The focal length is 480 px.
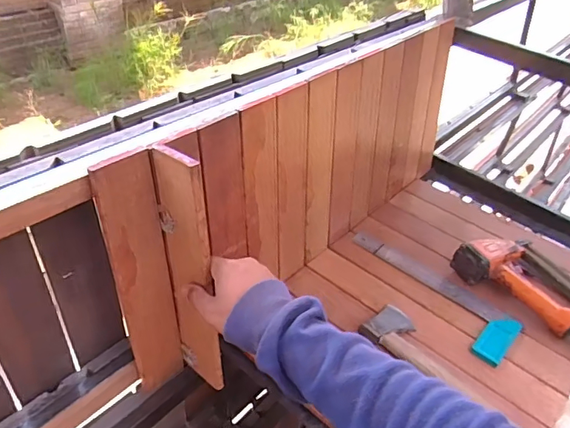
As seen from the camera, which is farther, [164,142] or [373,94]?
[373,94]

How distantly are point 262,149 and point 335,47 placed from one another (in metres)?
0.276

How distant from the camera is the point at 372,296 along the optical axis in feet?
2.584

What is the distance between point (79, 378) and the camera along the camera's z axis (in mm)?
586

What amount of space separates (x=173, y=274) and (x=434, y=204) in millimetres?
628

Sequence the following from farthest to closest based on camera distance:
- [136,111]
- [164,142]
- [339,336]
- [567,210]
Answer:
[567,210]
[136,111]
[164,142]
[339,336]

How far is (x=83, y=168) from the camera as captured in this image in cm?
45.1

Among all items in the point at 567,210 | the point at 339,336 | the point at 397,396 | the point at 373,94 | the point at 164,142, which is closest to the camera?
the point at 397,396

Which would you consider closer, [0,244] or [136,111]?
[0,244]

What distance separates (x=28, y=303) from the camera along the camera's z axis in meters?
0.512

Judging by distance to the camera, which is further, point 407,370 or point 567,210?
point 567,210

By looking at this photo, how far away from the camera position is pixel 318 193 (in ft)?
2.544

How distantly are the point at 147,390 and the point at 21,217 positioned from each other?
313 mm

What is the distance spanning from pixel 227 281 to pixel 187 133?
169 mm

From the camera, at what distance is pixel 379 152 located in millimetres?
907

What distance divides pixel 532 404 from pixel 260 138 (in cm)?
50.8

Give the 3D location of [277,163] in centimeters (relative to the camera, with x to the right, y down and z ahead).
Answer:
(-1.1, -6.9, 66.3)

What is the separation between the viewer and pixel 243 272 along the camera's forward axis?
49.5cm

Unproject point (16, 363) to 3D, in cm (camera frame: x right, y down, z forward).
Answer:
(-30.6, 16.9, 52.4)

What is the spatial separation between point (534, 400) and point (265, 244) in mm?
420

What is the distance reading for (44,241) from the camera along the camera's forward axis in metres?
0.505

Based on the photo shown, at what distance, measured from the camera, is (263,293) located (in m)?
0.479

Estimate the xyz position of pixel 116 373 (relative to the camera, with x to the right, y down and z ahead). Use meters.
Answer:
(-0.213, 0.201, 0.590)
